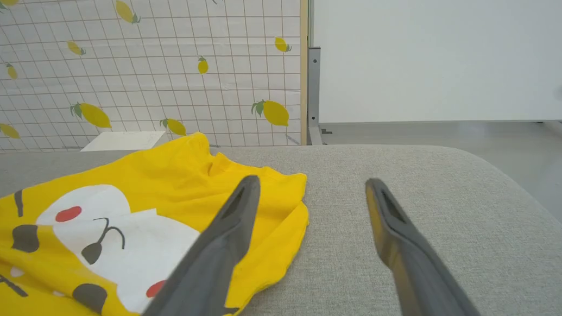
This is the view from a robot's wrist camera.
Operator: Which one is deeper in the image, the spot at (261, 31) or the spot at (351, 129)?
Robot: the spot at (351, 129)
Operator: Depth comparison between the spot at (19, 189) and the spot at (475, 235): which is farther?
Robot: The spot at (19, 189), by depth.
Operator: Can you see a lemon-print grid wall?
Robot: Yes
